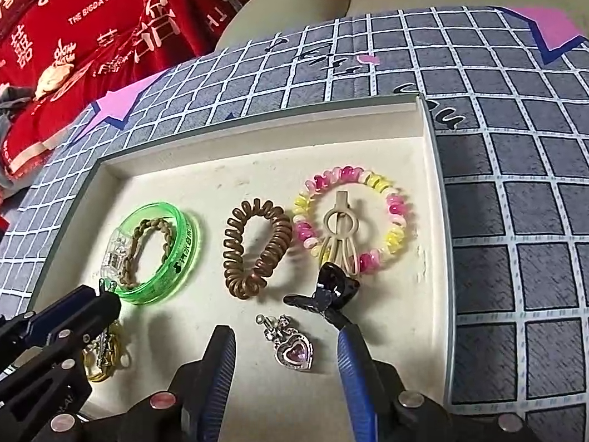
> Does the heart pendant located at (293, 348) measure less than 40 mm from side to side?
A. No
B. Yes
B
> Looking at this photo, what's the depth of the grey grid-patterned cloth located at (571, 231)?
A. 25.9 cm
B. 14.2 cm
B
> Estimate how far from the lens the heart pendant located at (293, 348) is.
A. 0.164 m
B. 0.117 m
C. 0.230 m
A
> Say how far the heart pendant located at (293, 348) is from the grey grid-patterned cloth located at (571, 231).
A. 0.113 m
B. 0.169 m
B
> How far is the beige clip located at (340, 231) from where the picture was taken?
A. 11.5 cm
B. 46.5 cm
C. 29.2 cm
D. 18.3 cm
D
